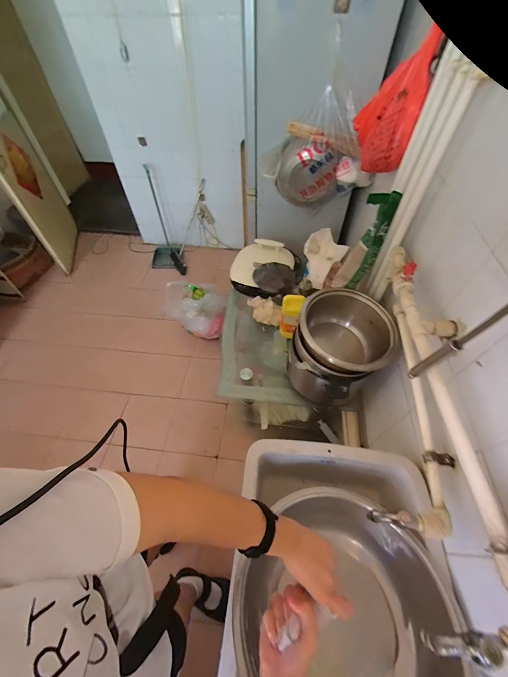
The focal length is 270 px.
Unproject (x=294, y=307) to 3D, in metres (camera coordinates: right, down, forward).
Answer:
(0.150, -0.117, 0.998)

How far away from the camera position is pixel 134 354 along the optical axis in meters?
1.736

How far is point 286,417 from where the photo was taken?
1262mm

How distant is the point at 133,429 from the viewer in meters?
1.442

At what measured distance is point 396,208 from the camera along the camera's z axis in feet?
2.513

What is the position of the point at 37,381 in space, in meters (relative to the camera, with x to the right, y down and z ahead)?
(-1.264, 0.249, 1.569)

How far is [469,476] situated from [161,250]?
223.5 cm

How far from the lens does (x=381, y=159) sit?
0.906m

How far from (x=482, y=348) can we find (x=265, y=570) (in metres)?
0.615

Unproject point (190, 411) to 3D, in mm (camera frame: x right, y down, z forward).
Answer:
(-355, 403, 1493)

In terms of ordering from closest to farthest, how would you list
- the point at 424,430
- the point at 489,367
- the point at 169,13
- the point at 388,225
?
the point at 489,367, the point at 424,430, the point at 388,225, the point at 169,13

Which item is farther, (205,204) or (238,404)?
(205,204)

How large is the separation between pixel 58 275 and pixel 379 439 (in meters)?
2.346

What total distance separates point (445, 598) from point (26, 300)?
2644mm

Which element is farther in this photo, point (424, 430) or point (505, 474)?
point (424, 430)

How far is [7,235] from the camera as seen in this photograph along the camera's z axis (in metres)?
1.739

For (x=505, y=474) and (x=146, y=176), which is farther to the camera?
(x=146, y=176)

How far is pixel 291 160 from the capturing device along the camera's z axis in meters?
1.152

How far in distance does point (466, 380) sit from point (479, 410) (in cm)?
6.1

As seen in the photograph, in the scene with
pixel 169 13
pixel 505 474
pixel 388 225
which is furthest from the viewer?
pixel 169 13

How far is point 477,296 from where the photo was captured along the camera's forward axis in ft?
1.676

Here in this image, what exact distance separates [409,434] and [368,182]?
3.411 feet

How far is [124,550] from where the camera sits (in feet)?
0.783
